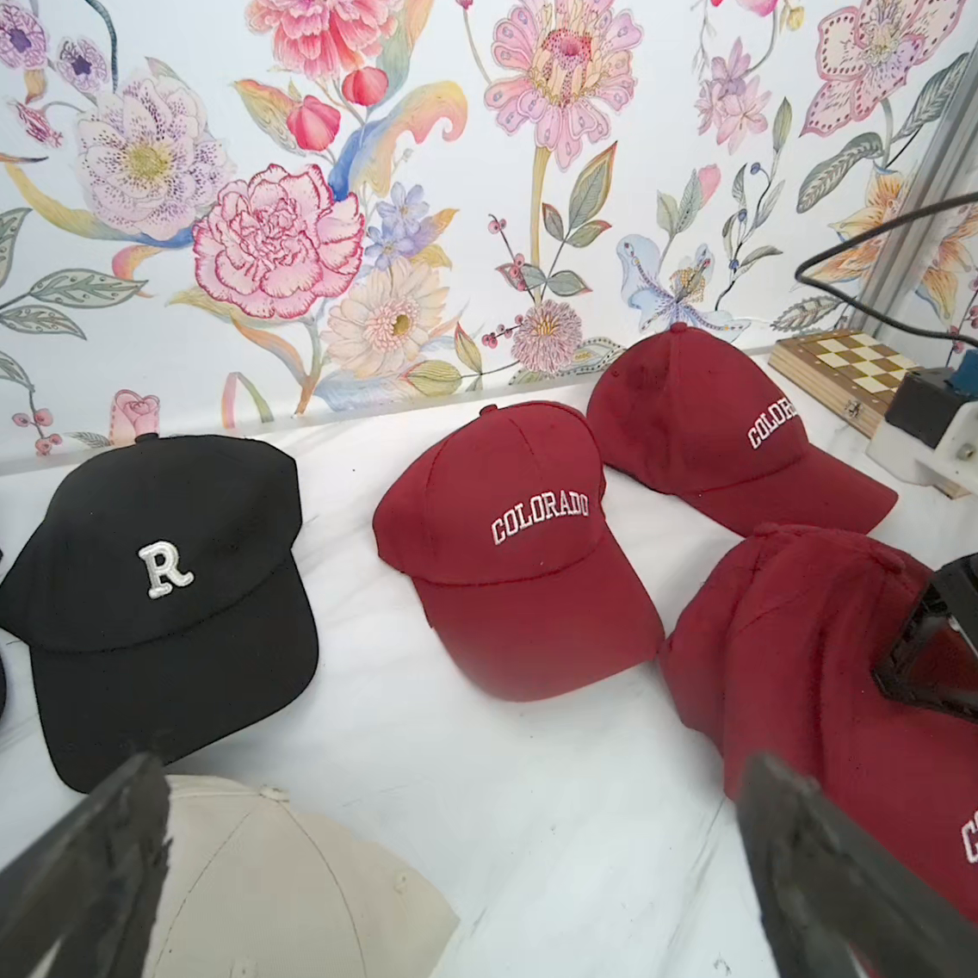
<question>Please report the distance between the lens and the cream cap at <281, 869>. (in centimeters)</question>
<answer>about 22 centimetres</answer>
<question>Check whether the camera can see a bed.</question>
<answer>nope</answer>
